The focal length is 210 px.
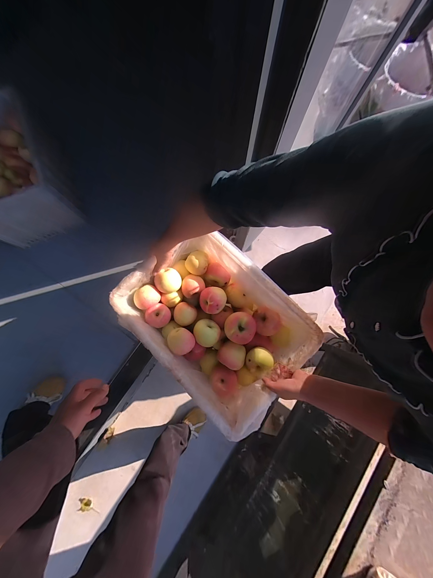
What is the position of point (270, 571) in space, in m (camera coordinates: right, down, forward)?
(0.169, 0.883, 0.643)

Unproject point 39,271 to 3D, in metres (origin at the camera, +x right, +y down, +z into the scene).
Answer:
(-0.858, -0.086, 0.996)

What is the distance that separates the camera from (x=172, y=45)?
429mm

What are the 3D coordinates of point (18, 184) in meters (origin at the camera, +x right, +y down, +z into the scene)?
(-0.755, -0.398, 0.784)

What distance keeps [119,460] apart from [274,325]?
38.06 inches

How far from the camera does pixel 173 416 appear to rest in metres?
0.947

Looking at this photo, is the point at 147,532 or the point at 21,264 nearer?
the point at 147,532

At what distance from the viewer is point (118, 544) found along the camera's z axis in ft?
1.441

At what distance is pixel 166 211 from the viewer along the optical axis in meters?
1.093

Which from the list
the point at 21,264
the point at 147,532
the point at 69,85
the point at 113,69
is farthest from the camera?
the point at 21,264

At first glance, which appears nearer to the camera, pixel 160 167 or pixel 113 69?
pixel 113 69

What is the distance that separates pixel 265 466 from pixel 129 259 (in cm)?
115.9

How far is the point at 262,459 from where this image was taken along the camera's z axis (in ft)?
2.850

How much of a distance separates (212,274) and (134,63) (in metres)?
0.566

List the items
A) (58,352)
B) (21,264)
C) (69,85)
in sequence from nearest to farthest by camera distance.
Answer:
(69,85) → (58,352) → (21,264)

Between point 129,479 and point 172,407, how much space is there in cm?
33.7

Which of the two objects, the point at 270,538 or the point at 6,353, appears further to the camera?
the point at 6,353

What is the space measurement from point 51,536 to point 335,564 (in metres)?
0.725

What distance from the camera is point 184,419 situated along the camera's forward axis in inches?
36.91

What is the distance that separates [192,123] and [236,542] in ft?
4.657

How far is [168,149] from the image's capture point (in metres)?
0.737

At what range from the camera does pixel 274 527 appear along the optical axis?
70.0cm

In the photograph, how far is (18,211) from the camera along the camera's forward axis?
2.523 ft
